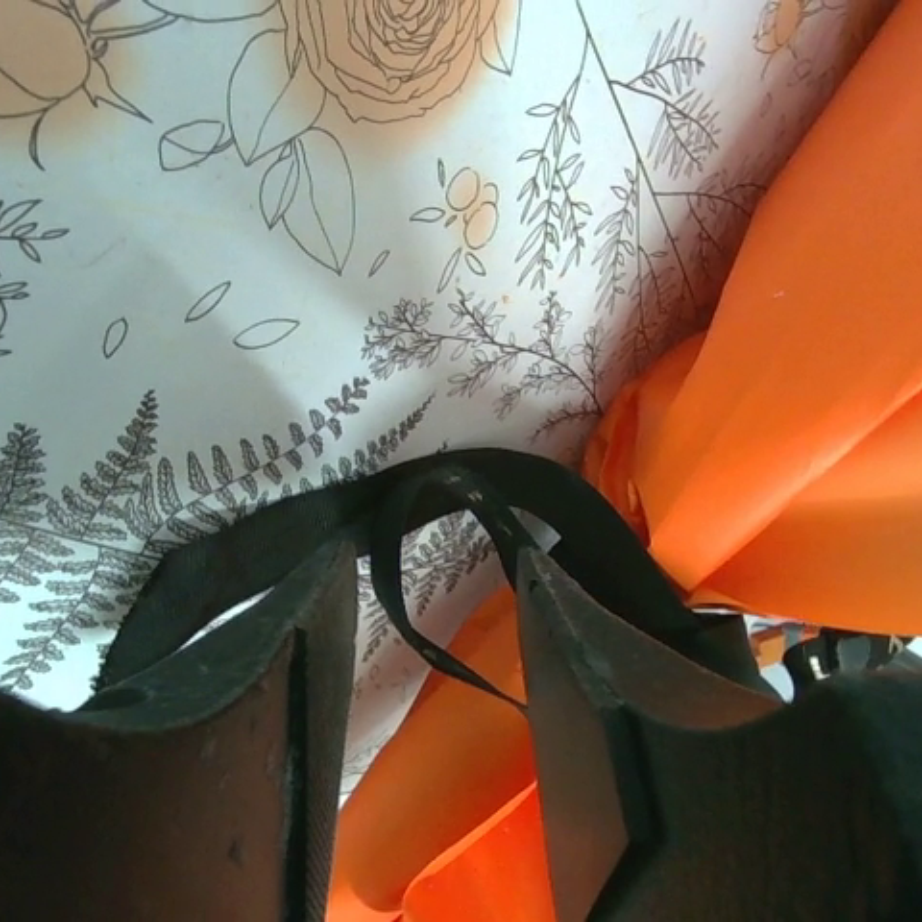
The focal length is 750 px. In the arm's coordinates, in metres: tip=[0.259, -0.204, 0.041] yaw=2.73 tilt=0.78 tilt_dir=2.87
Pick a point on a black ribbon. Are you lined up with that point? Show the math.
Black ribbon: pixel (475, 483)
Where the gripper would land, going straight down: (341, 481)
Error right in the image ≈ 0.034 m
Error up in the image ≈ -0.017 m
Image right, in the arm's axes = (cos(yaw), sin(yaw)) = (cos(2.73), sin(2.73)) = (-0.916, 0.400)
Image up, in the arm's axes = (-sin(yaw), cos(yaw)) = (-0.400, -0.916)
Move = error right × image right + error up × image up = 0.034 × (-0.916, 0.400) + (-0.017) × (-0.400, -0.916) = (-0.024, 0.029) m
New position = tip + move = (0.259, -0.204) + (-0.024, 0.029) = (0.235, -0.175) m
Distance to move = √((-0.024)² + 0.029²) = 0.038 m
Lined up (within 0.02 m)? 0.038 ≥ 0.02, so no
